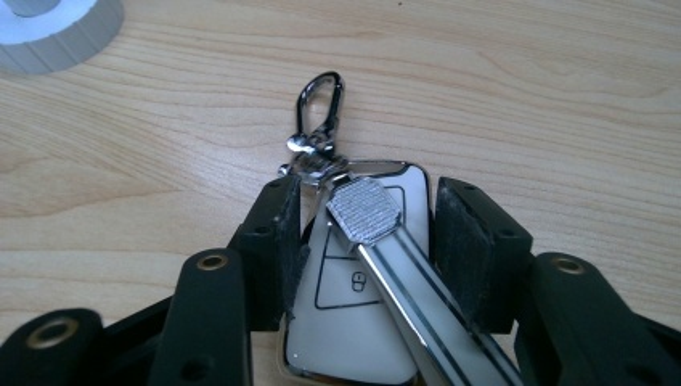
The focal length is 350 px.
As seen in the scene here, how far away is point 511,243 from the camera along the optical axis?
69 millimetres

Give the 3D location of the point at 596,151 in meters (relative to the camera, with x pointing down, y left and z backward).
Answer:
(-0.016, -0.099, -0.133)

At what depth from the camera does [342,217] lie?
0.084m

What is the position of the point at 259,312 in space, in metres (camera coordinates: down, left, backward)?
(0.026, 0.018, -0.076)

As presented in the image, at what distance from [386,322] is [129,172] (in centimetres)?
10.8

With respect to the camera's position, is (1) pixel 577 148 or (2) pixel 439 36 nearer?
(1) pixel 577 148

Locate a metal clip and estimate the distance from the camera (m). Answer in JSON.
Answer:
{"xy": [320, 103], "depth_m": 0.143}

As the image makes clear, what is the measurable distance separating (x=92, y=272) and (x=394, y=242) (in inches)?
3.93

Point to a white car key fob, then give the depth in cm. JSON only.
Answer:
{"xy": [354, 314], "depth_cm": 8.1}

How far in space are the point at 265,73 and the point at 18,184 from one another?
0.101m

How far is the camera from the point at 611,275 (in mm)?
113

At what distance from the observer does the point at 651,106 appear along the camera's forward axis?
5.61 inches

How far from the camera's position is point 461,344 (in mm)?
70

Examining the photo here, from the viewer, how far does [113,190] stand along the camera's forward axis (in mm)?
126

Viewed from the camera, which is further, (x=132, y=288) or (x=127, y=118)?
(x=127, y=118)

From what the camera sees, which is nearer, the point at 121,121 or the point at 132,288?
the point at 132,288

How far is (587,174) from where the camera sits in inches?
5.08

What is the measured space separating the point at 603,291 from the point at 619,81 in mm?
132

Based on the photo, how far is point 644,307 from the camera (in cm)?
10.9
